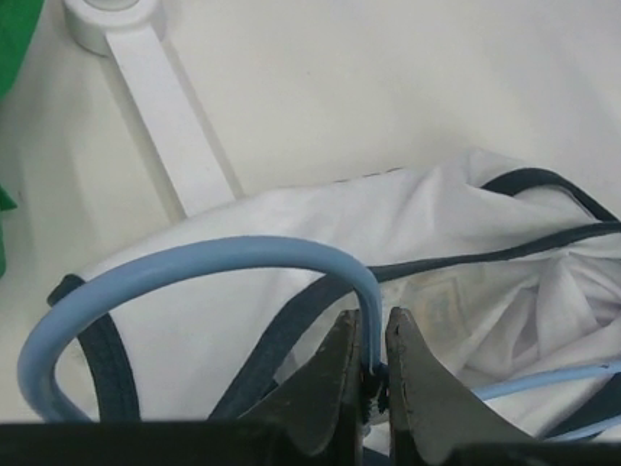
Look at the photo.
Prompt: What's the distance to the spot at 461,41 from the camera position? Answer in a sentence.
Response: From where the picture was taken, the spot at 461,41 is about 414 millimeters away.

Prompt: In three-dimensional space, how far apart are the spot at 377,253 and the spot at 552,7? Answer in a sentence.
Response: The Euclidean distance from the spot at 377,253 to the spot at 552,7 measures 270 millimeters.

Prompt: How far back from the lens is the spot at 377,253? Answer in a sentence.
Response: From the viewpoint of this photo, the spot at 377,253 is 337 millimeters away.

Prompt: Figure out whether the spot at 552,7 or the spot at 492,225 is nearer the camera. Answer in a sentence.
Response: Of the spot at 492,225 and the spot at 552,7, nearest the camera position is the spot at 492,225.

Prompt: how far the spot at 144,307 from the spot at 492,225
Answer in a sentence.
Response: The 3D distance between the spot at 144,307 and the spot at 492,225 comes to 198 millimeters.

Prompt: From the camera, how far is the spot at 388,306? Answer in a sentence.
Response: The distance between the camera and the spot at 388,306 comes out to 308 millimeters.

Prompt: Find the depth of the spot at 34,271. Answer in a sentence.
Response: The image puts the spot at 34,271 at a depth of 314 millimeters.

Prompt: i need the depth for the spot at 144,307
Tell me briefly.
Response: The depth at the spot at 144,307 is 312 millimeters.

